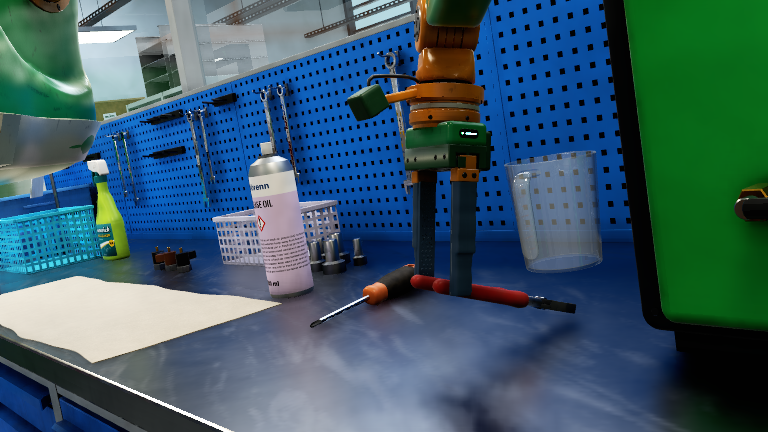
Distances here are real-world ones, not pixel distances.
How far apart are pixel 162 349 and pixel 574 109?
66.7cm

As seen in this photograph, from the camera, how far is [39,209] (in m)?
2.511

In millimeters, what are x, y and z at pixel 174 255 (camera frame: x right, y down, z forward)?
(-446, 84, 1538)

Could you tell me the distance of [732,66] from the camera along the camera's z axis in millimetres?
473

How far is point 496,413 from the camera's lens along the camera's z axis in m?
0.524

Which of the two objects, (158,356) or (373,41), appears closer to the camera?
(158,356)

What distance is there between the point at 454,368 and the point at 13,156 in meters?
0.399

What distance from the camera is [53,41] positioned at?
18.26 inches

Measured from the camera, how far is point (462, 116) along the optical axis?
2.043ft

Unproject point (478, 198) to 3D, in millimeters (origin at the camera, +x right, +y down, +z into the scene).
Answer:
(163, -30, 1251)

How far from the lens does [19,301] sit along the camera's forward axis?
4.762 ft

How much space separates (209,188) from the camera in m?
1.983

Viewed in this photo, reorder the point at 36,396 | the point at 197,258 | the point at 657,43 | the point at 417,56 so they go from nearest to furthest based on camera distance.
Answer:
the point at 657,43, the point at 36,396, the point at 417,56, the point at 197,258

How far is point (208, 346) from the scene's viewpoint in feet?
2.796

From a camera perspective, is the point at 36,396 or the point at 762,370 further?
the point at 36,396

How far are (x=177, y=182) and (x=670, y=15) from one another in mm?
1817

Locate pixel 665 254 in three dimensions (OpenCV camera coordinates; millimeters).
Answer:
(208, 28, 534)

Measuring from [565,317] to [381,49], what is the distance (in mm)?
776

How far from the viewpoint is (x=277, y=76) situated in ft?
5.360

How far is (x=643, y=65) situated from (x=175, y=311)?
2.617 feet

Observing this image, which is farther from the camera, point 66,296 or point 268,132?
point 268,132

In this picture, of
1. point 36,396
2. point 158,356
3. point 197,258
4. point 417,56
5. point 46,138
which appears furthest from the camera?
point 197,258

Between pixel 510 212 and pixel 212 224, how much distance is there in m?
1.061
